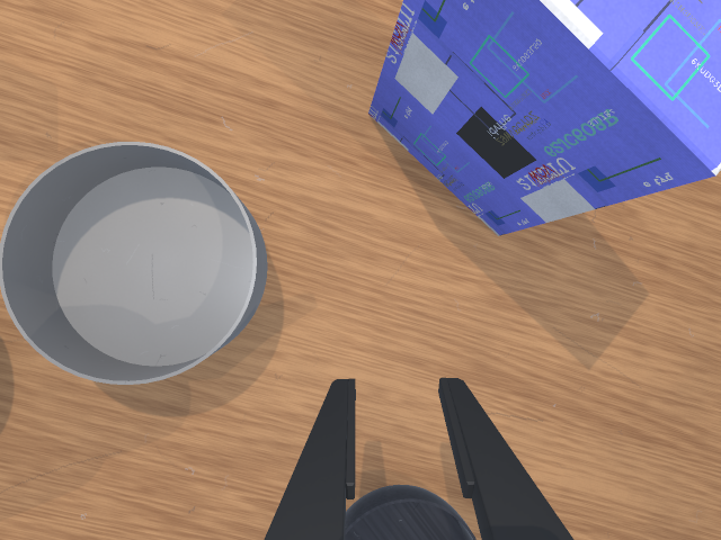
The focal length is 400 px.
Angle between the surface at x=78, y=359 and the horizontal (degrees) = 90 degrees
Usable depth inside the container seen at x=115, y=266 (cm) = 2.4 centimeters
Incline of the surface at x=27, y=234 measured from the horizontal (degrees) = 90 degrees
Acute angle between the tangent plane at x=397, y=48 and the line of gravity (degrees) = 0 degrees
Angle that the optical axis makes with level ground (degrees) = 83 degrees
